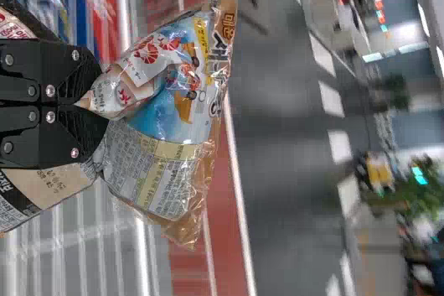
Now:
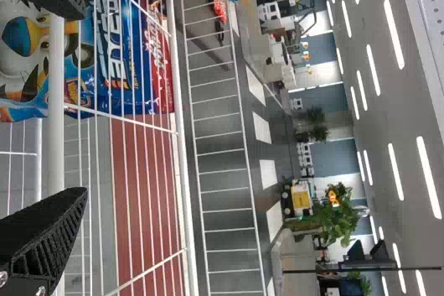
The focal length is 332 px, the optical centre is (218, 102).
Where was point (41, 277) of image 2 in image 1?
on the gripper
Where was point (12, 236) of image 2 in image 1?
on the gripper
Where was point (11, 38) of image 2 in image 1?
out of view
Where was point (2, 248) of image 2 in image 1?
on the gripper
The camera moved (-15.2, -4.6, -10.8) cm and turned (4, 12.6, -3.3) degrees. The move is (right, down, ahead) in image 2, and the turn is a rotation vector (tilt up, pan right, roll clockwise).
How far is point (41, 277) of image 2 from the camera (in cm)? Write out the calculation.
In image 1: it moves with the camera, so can't triangulate
Depth ≈ 11.3 cm
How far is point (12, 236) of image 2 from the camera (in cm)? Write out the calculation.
In image 1: it moves with the camera, so can't triangulate
Depth ≈ 11.2 cm
